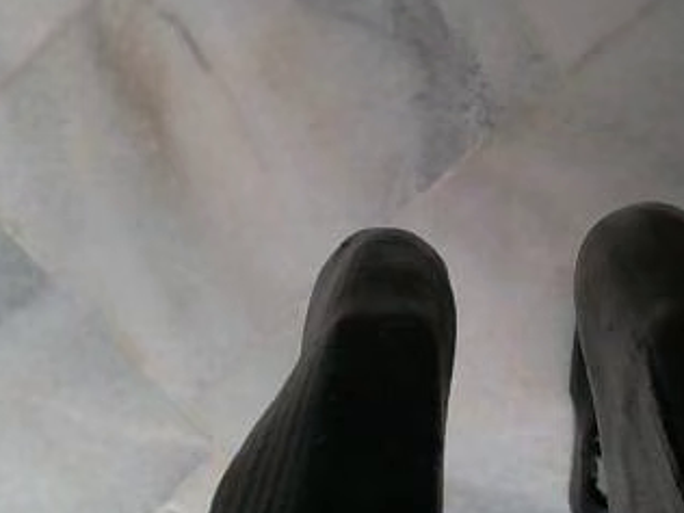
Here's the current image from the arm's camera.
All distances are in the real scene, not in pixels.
Query: What's the straight distance from the spot at pixel [48, 481] over to the spot at pixel [124, 267]?
Result: 0.178 metres.
Query: Estimate how far from the lens the spot at pixel [622, 83] is.
Result: 0.631 metres.
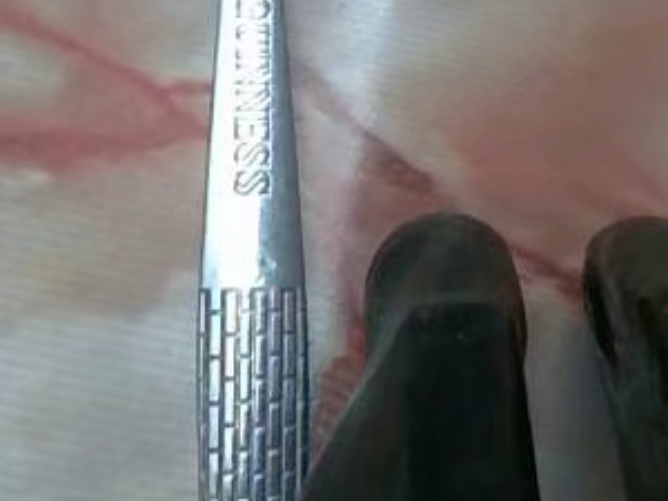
Query: What's the straight distance from the spot at pixel [303, 266] over to the spot at pixel [573, 301]?
Result: 0.034 metres.
Query: Estimate how far from the lens the spot at pixel [372, 152] is.
Result: 0.112 metres.
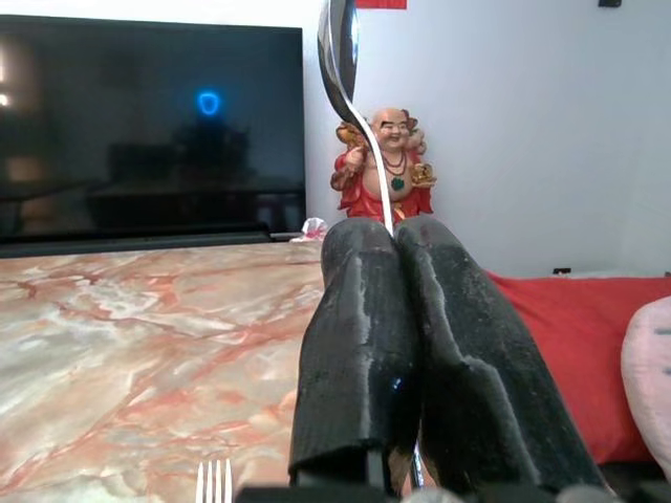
Query: What's the straight distance from the spot at pixel [126, 477] over to the spot at pixel [265, 417]?
Result: 0.113 metres.
Query: Estimate how far from the lens the spot at pixel [156, 333] is.
Result: 0.524 metres.
